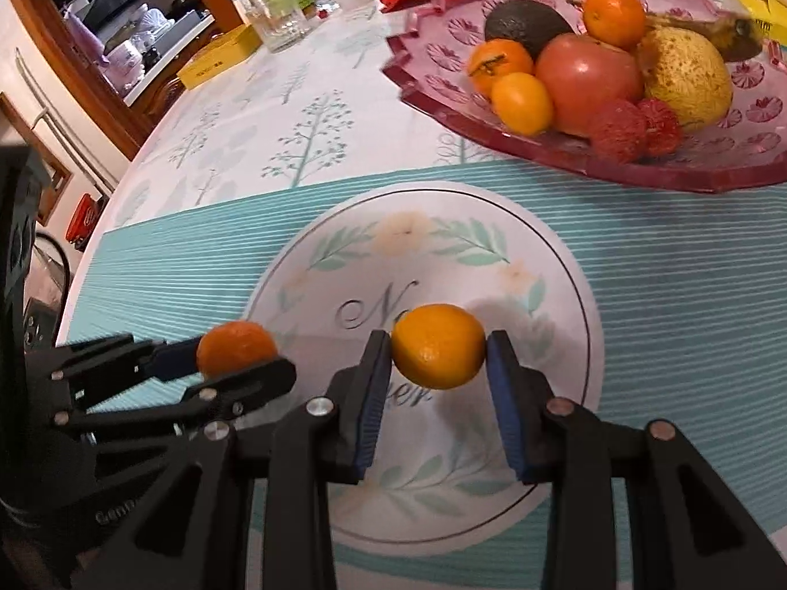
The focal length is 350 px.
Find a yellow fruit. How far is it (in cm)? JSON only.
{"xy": [438, 341], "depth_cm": 11.2}
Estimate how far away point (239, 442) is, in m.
0.066
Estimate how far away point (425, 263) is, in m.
0.186
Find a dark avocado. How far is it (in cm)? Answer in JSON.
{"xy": [530, 23], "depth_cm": 18.8}
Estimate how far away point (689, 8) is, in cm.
18.3
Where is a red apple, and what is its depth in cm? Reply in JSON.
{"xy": [584, 72], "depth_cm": 15.9}
